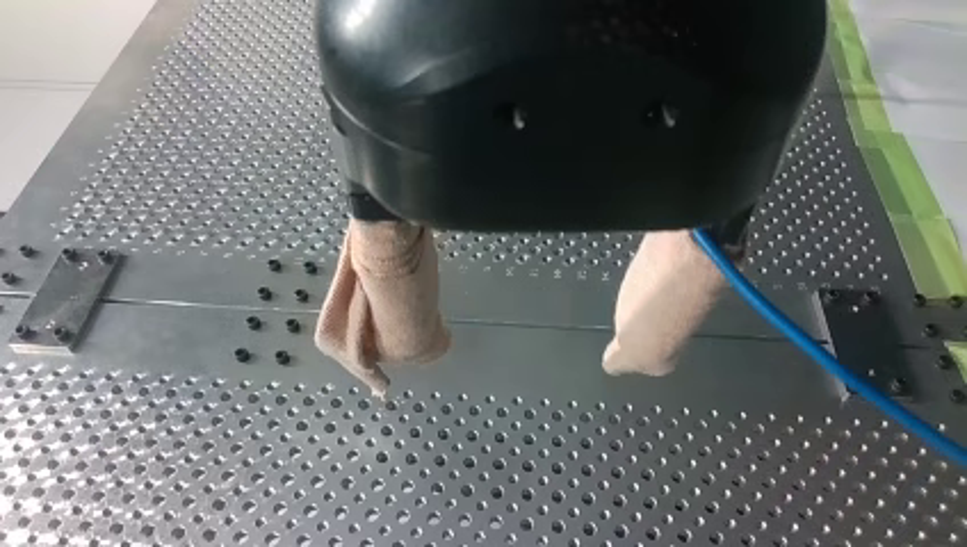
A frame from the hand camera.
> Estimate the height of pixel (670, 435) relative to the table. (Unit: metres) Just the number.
0.000
